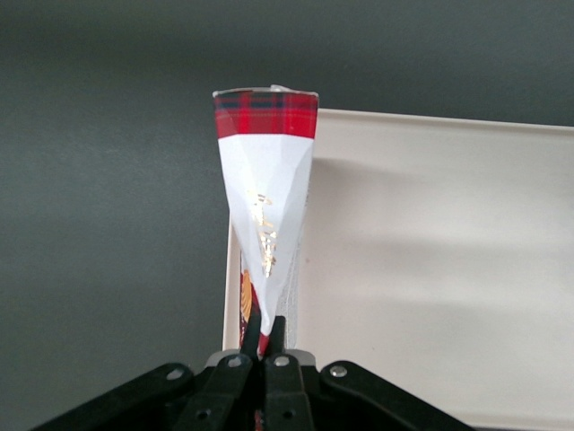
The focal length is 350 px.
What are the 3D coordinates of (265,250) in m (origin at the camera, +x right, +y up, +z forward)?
(-0.009, -0.011, 0.134)

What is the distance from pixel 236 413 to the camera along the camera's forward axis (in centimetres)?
9.2

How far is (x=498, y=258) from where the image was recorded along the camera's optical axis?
1.007ft

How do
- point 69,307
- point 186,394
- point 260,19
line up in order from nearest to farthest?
point 186,394, point 260,19, point 69,307

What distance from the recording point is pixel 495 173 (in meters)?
0.30

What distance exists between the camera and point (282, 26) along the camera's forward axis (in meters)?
0.29

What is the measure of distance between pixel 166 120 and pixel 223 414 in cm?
26.9

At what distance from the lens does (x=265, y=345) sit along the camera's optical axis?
0.13 metres

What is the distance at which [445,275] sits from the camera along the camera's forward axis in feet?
1.01

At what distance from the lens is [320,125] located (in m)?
0.30

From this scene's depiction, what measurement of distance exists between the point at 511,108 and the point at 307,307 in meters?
0.25

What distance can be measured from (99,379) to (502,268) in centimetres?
38.1

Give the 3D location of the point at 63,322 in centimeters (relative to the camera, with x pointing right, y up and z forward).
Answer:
(-20.7, -9.4, 31.6)

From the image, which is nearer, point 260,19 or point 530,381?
point 260,19

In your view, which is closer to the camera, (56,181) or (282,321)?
(282,321)

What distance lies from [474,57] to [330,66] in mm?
123

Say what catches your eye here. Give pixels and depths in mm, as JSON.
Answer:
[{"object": "red cookie box", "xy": [266, 215], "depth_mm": 134}]

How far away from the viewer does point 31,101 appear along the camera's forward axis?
0.30 meters
